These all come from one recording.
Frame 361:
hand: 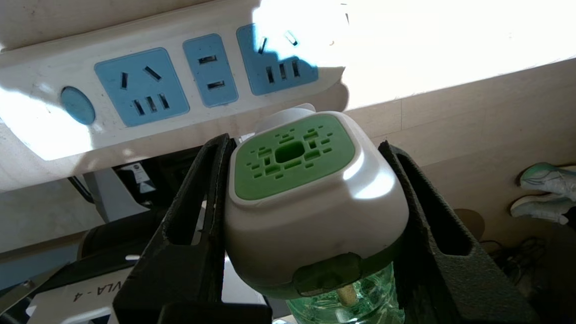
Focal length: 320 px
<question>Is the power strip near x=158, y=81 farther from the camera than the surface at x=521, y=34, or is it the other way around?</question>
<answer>The surface at x=521, y=34.</answer>
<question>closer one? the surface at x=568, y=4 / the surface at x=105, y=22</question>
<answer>The surface at x=105, y=22.</answer>
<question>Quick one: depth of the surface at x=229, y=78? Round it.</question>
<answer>Approx. 16 centimetres.</answer>
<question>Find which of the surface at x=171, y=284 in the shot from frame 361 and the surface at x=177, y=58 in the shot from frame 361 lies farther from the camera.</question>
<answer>The surface at x=177, y=58 in the shot from frame 361.</answer>
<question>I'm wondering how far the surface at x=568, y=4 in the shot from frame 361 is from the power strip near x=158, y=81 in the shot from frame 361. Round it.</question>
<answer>Approx. 23 centimetres.</answer>
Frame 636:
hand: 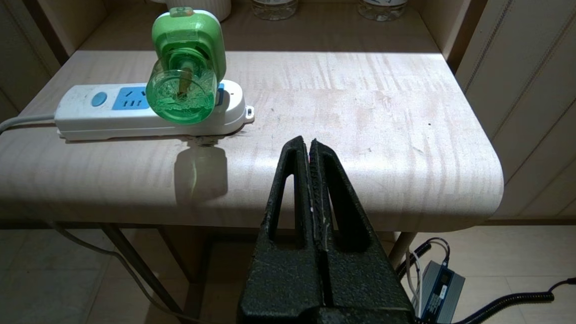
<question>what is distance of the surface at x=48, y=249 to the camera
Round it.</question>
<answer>Approx. 101 centimetres.</answer>
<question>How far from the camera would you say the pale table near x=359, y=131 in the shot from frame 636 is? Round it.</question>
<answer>Approx. 31 centimetres.</answer>
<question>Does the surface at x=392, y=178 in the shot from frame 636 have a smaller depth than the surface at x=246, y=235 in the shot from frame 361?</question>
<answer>No.</answer>
